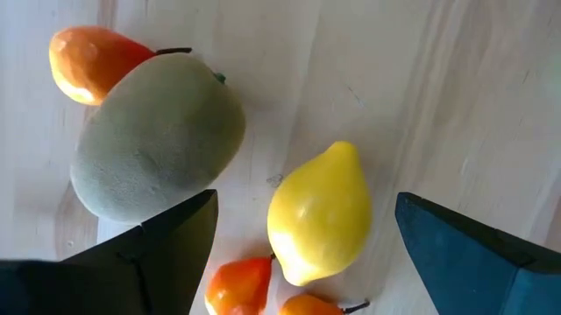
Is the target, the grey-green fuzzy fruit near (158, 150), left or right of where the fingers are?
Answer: left
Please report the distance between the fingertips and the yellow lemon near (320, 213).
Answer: 0.005 metres
